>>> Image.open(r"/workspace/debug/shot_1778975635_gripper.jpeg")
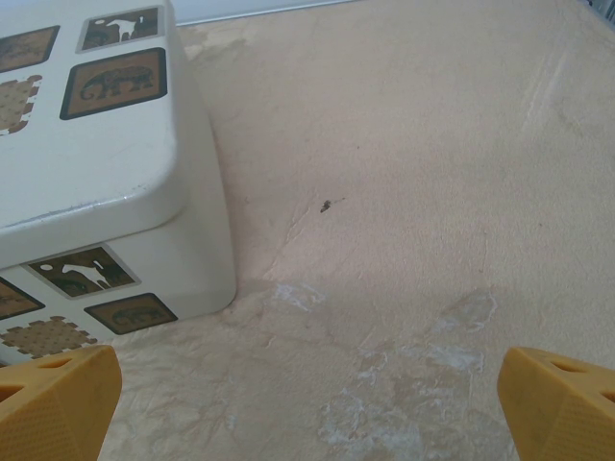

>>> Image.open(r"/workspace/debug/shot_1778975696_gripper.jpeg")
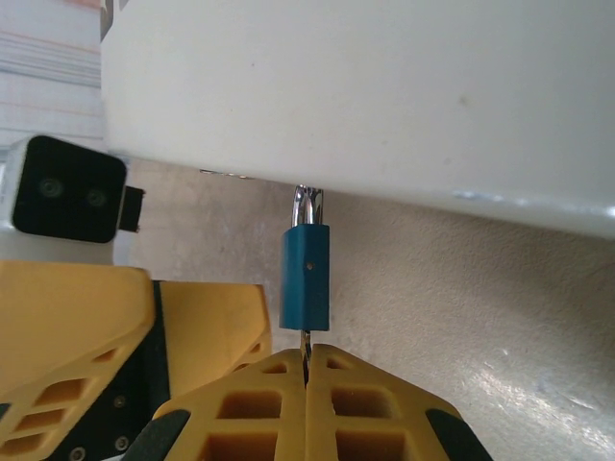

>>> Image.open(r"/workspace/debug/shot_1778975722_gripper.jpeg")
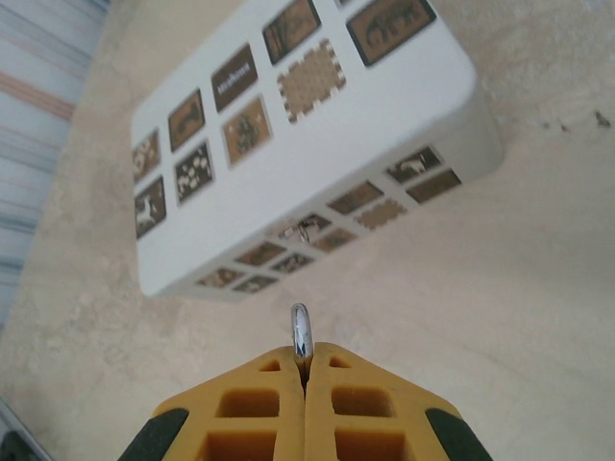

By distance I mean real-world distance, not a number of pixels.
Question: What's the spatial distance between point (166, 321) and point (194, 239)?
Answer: 6.6 inches.

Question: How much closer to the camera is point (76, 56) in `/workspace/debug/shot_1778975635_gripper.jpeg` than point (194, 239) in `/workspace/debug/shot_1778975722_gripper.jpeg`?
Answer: 3.1 inches.

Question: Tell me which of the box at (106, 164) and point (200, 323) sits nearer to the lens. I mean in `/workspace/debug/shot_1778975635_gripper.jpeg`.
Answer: The box at (106, 164).

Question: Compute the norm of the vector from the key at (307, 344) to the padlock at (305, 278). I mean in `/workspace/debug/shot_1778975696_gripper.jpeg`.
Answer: 0.6 inches.

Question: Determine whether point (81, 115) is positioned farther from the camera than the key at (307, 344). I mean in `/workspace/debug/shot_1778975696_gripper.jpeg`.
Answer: Yes.

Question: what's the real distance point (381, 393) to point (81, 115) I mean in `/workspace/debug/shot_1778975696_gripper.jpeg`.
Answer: 23.9 inches.

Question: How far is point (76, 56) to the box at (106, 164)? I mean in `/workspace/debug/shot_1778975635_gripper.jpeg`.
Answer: 3.1 inches.

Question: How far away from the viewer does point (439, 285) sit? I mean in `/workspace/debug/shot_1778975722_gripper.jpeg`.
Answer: 9.0 inches.

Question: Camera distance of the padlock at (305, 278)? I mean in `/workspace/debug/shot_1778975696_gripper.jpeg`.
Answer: 3.3 inches.

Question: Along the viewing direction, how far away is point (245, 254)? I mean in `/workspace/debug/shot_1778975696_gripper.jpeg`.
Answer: 9.6 inches.

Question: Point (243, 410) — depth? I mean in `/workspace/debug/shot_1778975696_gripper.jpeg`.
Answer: 2.9 inches.

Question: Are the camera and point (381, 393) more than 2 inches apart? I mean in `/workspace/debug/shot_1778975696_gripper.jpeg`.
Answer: Yes.

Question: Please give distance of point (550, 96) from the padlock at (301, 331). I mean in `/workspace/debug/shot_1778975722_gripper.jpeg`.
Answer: 8.6 inches.

